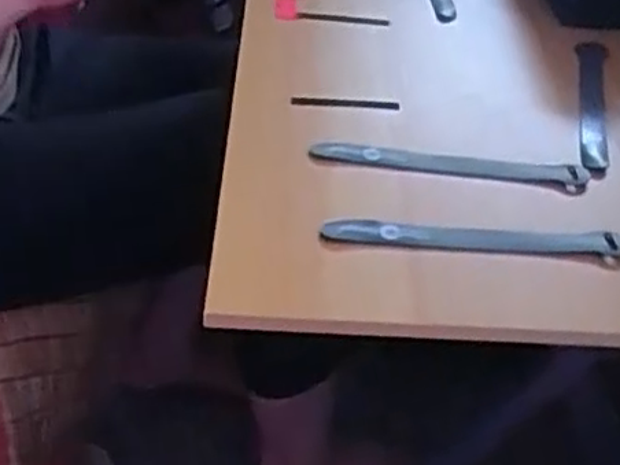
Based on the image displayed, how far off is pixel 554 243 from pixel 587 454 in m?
0.415

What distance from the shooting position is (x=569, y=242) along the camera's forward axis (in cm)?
57.1

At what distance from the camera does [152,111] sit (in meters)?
0.720

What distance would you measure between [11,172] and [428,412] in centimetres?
47.3

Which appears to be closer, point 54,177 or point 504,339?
point 504,339

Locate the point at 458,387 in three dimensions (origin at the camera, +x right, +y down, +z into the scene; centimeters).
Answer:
(15.2, 15.7, 87.7)

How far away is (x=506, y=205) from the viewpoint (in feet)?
1.948

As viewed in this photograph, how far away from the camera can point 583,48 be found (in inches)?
33.19

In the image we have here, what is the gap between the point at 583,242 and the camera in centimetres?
57.3

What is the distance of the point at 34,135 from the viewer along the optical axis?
2.342 ft

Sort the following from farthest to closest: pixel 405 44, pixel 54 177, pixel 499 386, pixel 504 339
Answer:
pixel 499 386
pixel 405 44
pixel 54 177
pixel 504 339

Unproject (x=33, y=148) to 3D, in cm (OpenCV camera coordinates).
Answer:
(-22.4, -6.8, 70.5)

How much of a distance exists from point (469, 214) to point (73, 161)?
0.322 metres

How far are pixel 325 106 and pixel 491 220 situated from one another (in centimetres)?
17.2

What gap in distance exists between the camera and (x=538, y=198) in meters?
0.607

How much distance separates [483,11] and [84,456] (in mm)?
669

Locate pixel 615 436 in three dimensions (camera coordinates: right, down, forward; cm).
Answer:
(32.0, 21.4, 90.0)

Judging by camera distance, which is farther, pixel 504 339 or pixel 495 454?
pixel 495 454

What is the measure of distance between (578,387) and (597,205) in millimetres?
314

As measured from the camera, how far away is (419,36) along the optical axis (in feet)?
2.619

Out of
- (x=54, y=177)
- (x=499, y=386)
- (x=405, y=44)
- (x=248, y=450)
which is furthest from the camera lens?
(x=248, y=450)

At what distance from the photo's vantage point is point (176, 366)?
104.2 centimetres

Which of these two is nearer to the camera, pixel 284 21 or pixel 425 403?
pixel 284 21
